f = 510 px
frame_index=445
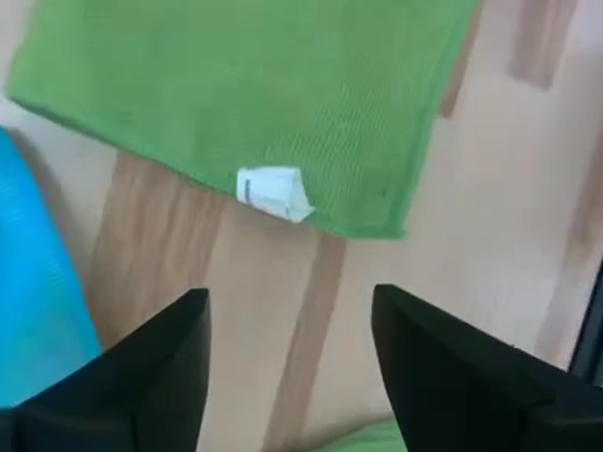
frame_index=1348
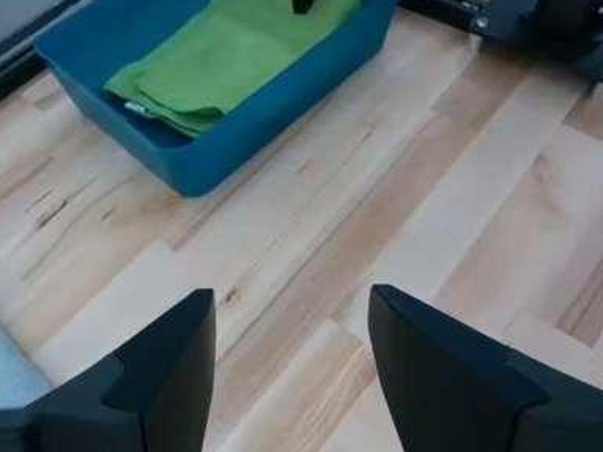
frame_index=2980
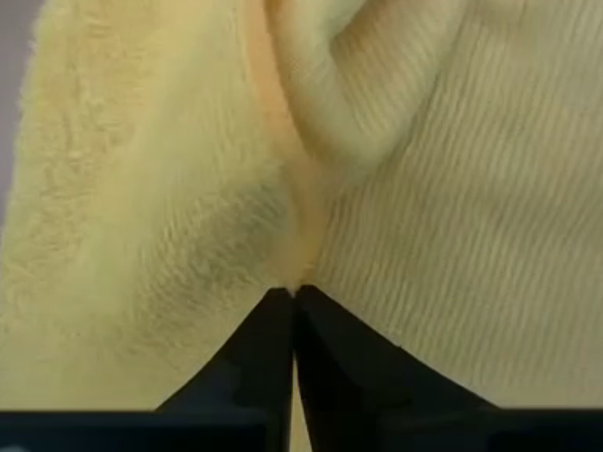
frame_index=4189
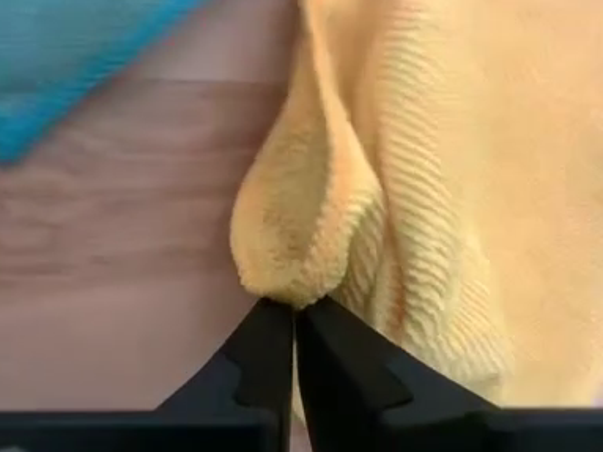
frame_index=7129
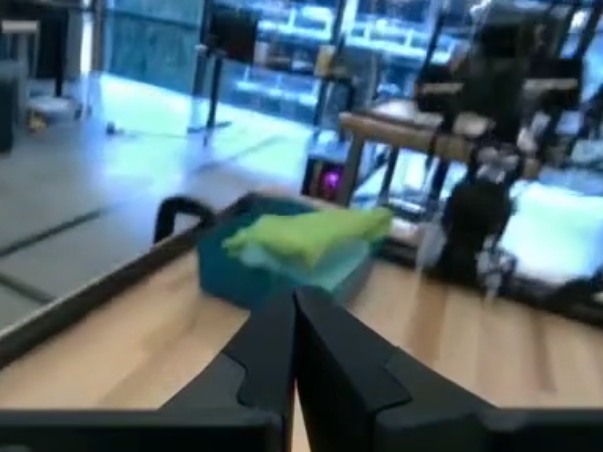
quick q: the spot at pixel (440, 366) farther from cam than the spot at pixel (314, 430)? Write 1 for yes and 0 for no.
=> 1
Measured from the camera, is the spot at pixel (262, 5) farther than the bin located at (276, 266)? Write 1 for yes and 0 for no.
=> 1
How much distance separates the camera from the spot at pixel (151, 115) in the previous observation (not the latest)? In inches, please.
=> 4.4
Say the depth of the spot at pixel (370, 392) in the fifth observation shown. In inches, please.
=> 2.5
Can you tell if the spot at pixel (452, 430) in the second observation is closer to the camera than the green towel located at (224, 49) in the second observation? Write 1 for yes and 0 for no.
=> 1
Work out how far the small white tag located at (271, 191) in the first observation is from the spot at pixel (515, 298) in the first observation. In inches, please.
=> 5.4
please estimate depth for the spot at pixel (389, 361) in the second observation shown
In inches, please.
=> 3.8
